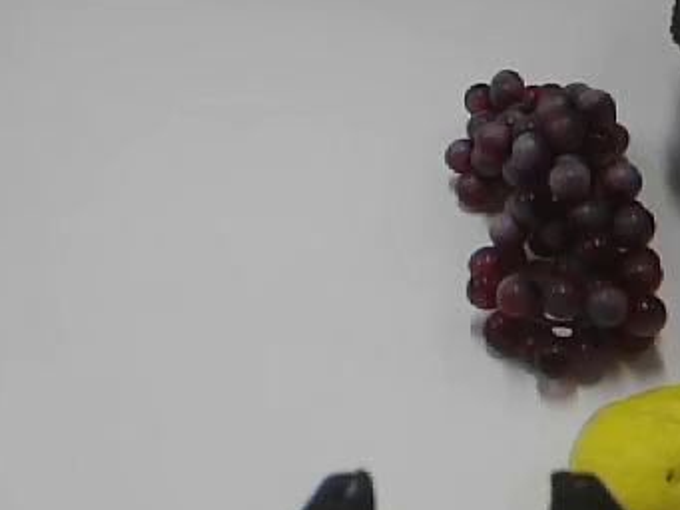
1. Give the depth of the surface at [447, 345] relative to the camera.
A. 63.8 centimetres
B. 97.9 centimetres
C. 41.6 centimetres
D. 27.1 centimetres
C.
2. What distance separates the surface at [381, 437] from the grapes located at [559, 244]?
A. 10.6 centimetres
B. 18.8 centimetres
A.
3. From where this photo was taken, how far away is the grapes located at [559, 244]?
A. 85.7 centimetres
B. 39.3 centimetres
B.
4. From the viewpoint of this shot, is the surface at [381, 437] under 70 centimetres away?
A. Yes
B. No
A.
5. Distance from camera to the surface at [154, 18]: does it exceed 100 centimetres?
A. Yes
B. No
B.
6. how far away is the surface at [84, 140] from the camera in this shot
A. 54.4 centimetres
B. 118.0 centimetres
A.
